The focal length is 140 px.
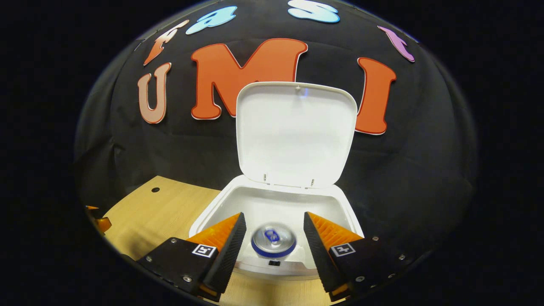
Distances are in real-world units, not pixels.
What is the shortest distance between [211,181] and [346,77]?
0.63 metres

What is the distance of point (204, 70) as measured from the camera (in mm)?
287

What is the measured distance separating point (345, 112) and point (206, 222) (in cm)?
26.5

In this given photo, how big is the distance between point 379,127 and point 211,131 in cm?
54.3

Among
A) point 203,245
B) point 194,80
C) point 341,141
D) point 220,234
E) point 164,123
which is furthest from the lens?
point 164,123

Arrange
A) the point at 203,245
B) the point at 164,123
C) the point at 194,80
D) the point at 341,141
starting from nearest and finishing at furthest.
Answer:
1. the point at 203,245
2. the point at 341,141
3. the point at 194,80
4. the point at 164,123

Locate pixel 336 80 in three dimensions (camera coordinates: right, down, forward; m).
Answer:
(0.173, -0.233, 0.285)

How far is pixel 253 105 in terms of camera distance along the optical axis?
19.2 centimetres

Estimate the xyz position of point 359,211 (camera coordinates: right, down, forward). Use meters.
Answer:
(0.394, 0.280, 0.479)

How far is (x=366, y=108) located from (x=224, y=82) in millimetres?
418

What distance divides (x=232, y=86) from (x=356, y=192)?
2.034 feet

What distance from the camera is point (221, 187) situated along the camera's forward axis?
1.747 feet

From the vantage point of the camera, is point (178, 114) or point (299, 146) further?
point (178, 114)

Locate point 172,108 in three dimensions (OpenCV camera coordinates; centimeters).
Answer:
(-35.2, -19.3, 35.5)

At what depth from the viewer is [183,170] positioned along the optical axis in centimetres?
51.0

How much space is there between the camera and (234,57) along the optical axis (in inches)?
10.51

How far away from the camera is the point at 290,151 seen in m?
0.22

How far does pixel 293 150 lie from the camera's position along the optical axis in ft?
0.71

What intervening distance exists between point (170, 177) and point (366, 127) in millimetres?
894

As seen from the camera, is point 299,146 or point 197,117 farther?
point 197,117

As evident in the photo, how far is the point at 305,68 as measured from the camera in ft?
0.91

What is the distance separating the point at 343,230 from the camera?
0.301ft

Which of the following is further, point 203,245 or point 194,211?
point 194,211
